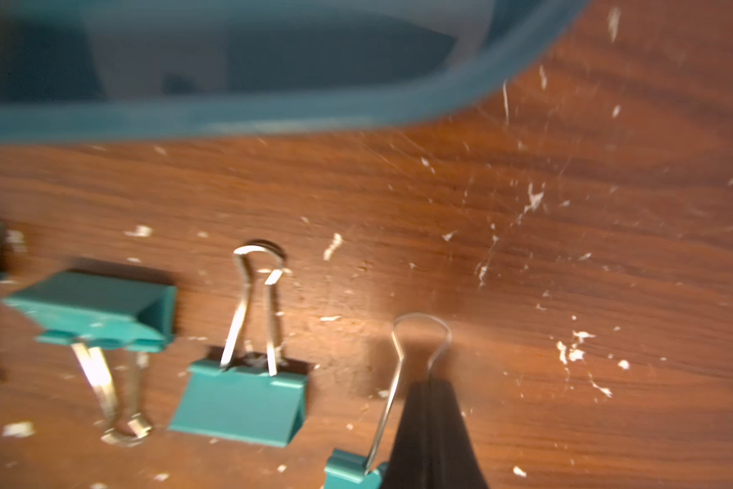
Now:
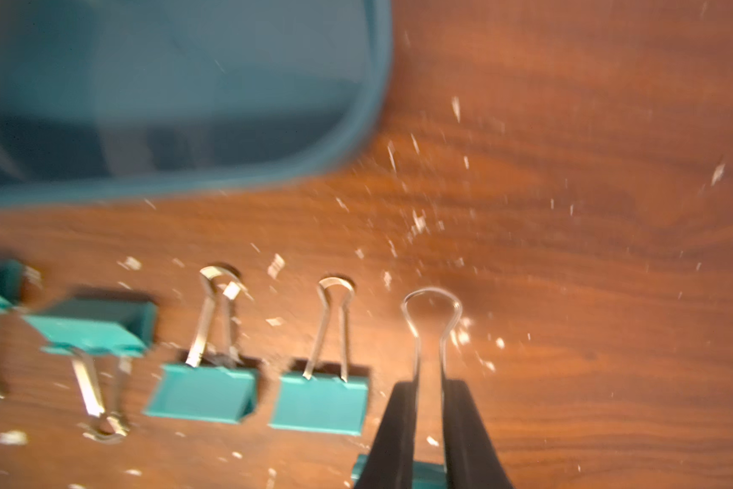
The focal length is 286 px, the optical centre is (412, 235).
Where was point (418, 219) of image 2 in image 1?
[534, 194]
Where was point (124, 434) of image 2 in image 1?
[147, 435]
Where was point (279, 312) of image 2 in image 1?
[336, 308]
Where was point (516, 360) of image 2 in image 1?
[640, 387]
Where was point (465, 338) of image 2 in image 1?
[577, 356]
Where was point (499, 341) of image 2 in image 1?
[623, 362]
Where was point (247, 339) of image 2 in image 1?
[295, 338]
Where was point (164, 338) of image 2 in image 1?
[189, 330]
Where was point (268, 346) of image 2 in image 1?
[322, 349]
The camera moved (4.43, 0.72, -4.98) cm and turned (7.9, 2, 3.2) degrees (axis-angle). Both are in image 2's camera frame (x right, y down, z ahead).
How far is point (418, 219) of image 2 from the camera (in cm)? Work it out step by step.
In image 1: (534, 194)
Lens distortion: small
With the camera's turn undone = (534, 194) rotated by (-7.9, -2, -3.2) degrees = (520, 228)
Disparity in x = 520 − 418 = 102 px
Pixels from centre = 520 − 412 = 108 px
Depth = (focal length × move right − pixels from centre × move ahead) ÷ disparity = (286 × 4.43 − 108 × (-4.98)) ÷ 102 = (1266.98 − (-537.84)) ÷ 102 = 1804.82 ÷ 102 = 17.7 cm
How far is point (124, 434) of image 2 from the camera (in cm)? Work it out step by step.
In image 1: (147, 435)
Lens distortion: small, but non-square pixels can throw off triangulation
Depth ≈ 17.5 cm
